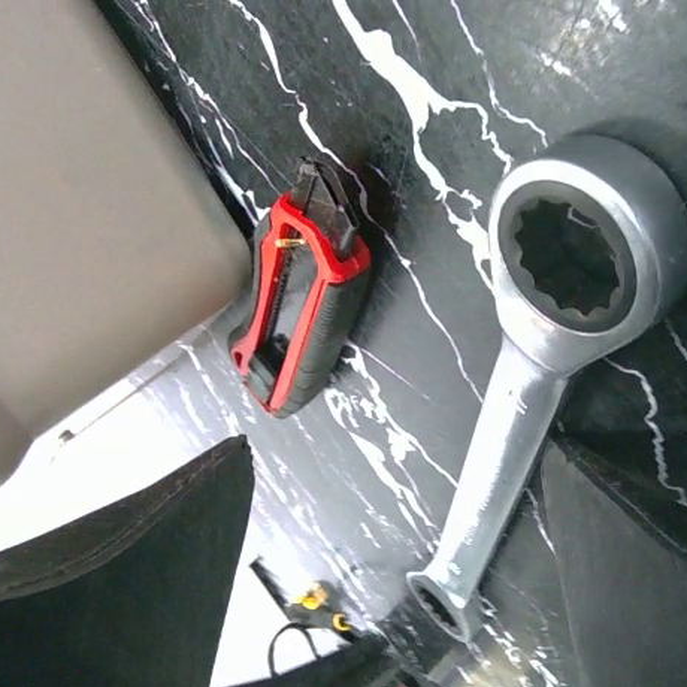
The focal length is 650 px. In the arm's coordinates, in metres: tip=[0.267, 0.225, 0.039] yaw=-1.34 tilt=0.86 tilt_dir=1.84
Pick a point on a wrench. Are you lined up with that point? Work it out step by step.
Wrench: pixel (565, 247)
Going straight down, the gripper lands at: (480, 384)
Error right in the image ≈ 0.019 m
Error up in the image ≈ 0.063 m
Image right, in the arm's axes = (cos(yaw), sin(yaw)) = (cos(-1.34), sin(-1.34)) = (0.229, -0.973)
Image up, in the arm's axes = (-sin(yaw), cos(yaw)) = (0.973, 0.229)
Move = error right × image right + error up × image up = 0.019 × (0.229, -0.973) + 0.063 × (0.973, 0.229) = (0.066, -0.004) m
Target = tip + move = (0.267, 0.225) + (0.066, -0.004) = (0.333, 0.221) m
Length of the move = √(0.066² + (-0.004)²) = 0.066 m
Lined up (within 0.02 m)? 0.066 ≥ 0.02, so no
